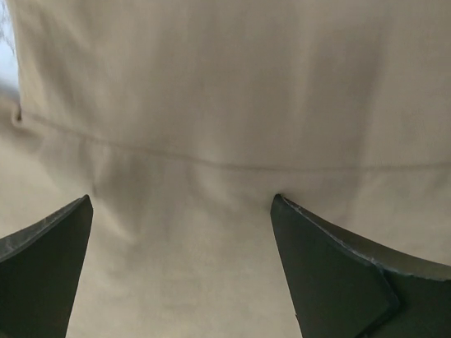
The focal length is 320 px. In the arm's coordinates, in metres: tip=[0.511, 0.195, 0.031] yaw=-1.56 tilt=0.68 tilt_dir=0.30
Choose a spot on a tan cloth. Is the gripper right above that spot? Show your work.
Tan cloth: pixel (192, 91)
Going straight down, the gripper lands at: (188, 197)
Error right in the image: about 0.003 m
Error up in the image: about 0.052 m
Image right, in the arm's axes = (cos(yaw), sin(yaw)) = (cos(-1.56), sin(-1.56)) = (0.011, -1.000)
Image up, in the arm's axes = (-sin(yaw), cos(yaw)) = (1.000, 0.011)
Move = error right * image right + error up * image up = 0.003 * (0.011, -1.000) + 0.052 * (1.000, 0.011) = (0.052, -0.002) m
Goal = tip + move = (0.511, 0.195) + (0.052, -0.002) = (0.563, 0.193) m
Distance to move = sqrt(0.052^2 + (-0.002)^2) = 0.052 m
Lined up (within 0.02 m)? 0.052 >= 0.02, so no
